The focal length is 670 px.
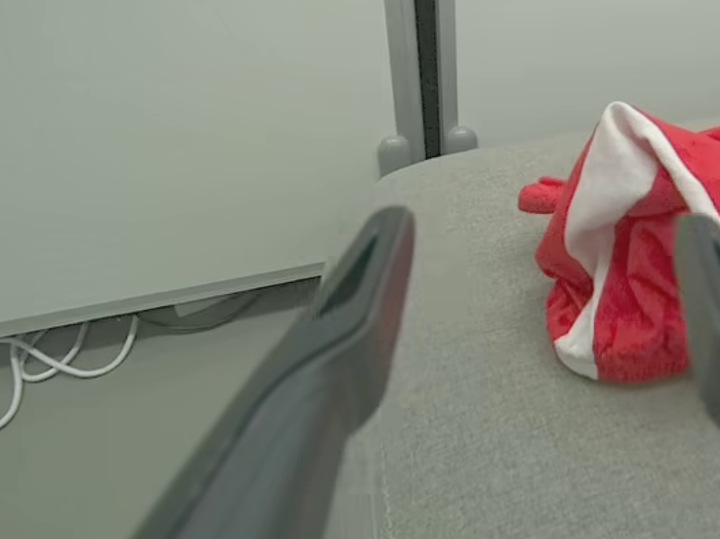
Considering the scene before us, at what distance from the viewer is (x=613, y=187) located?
24.0 centimetres

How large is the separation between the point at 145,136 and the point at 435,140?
30.7cm

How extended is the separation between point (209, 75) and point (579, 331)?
54.6cm

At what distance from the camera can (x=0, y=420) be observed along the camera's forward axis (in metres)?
0.858

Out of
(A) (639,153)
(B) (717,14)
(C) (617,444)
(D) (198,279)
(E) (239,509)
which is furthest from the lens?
(D) (198,279)

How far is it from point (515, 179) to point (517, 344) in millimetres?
163

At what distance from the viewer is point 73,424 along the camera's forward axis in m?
0.837

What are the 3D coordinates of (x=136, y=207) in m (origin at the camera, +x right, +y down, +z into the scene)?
(-0.235, -0.069, 0.800)

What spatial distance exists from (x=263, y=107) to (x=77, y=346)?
0.397 metres

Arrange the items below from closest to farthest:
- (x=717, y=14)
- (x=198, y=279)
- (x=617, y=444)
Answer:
(x=617, y=444)
(x=717, y=14)
(x=198, y=279)

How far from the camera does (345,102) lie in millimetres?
747

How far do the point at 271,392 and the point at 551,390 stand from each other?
240 millimetres

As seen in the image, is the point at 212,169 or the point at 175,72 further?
the point at 212,169

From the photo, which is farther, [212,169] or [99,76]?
[212,169]

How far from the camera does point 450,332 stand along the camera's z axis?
346 mm

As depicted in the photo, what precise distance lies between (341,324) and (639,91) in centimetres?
79.6

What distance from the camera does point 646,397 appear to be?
274 mm

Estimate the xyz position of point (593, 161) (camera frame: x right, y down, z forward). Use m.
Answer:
(0.090, -0.042, 0.247)

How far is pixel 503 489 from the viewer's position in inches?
10.51

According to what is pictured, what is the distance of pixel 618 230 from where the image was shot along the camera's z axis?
26.4 cm

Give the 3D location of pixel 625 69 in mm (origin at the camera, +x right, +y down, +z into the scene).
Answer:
(318, -245, 748)

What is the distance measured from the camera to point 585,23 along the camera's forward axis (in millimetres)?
709
